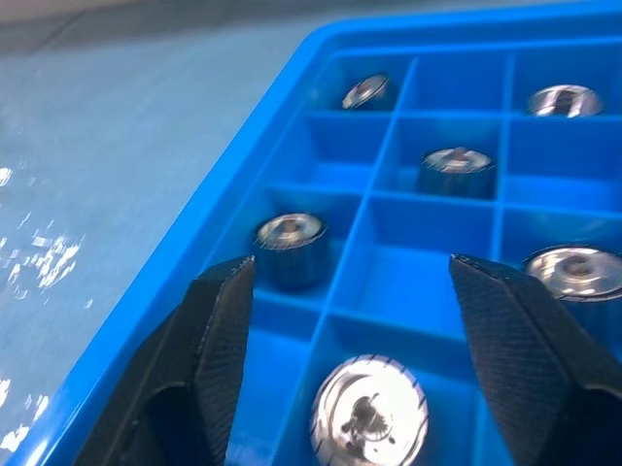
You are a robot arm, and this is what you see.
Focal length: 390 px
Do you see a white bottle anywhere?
Nope.
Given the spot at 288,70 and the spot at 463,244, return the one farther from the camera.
The spot at 288,70.
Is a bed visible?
Nope.
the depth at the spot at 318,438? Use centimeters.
12.3 cm.
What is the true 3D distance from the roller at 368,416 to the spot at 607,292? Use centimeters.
9.2 cm.
